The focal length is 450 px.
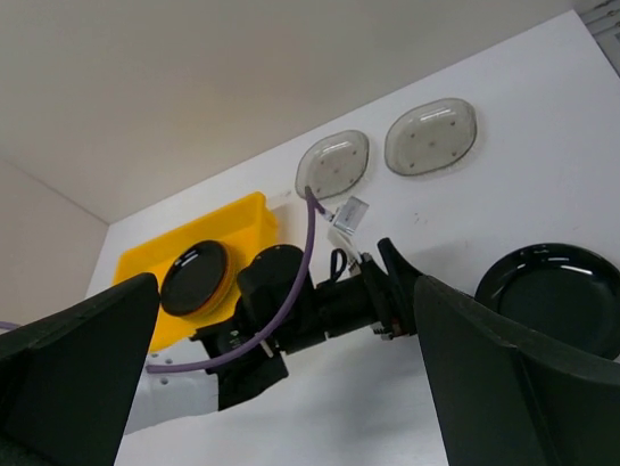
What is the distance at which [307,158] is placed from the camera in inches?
32.41

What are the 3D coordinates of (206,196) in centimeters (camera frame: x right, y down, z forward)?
(-22.5, -7.9, 96.7)

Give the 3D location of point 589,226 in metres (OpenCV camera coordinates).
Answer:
(0.316, -0.008, 0.506)

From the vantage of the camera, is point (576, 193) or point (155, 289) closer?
point (155, 289)

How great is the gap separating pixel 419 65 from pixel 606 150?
343mm

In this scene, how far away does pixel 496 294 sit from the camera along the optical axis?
0.51 m

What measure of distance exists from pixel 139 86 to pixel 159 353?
56.2 centimetres

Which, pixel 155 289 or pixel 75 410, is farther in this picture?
pixel 155 289

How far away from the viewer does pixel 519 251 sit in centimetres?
51.9

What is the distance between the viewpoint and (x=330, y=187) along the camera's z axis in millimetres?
766

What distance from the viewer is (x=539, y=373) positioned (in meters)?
0.07

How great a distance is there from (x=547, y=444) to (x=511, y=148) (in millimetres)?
613

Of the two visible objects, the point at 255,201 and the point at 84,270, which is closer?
the point at 255,201

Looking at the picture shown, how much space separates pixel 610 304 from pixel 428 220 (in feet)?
0.79

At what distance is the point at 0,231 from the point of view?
0.90 meters

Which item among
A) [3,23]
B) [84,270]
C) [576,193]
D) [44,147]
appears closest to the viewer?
[576,193]

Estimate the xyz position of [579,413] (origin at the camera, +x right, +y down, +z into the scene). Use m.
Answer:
(0.037, 0.025, 0.061)

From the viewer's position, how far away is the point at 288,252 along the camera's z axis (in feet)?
1.44

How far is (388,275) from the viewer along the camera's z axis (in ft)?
1.50

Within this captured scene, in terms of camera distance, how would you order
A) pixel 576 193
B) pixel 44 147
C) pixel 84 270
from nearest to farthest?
pixel 576 193 < pixel 44 147 < pixel 84 270

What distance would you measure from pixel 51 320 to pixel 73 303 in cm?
102.5

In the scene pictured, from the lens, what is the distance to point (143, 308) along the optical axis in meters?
0.14

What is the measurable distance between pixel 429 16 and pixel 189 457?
2.479 feet
